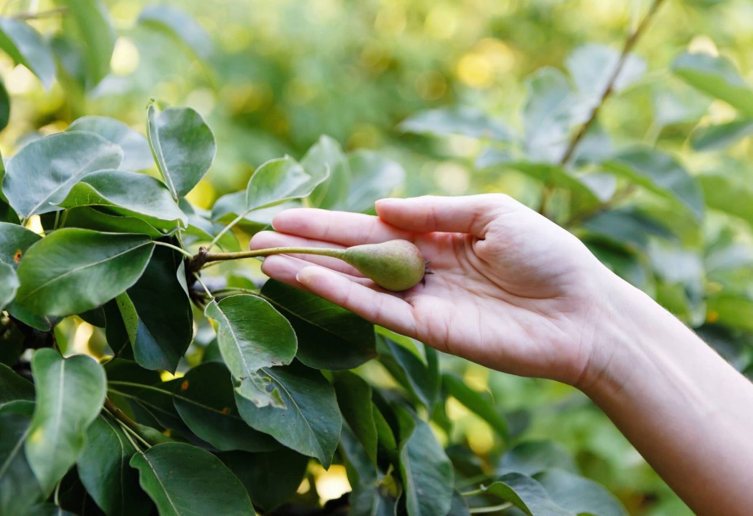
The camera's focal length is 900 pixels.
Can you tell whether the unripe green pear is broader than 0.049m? No.
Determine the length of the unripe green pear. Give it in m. 0.046m.
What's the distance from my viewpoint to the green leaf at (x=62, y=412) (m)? 0.374m.
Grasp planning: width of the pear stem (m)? 0.003m.
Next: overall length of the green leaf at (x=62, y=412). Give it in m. 0.059m.
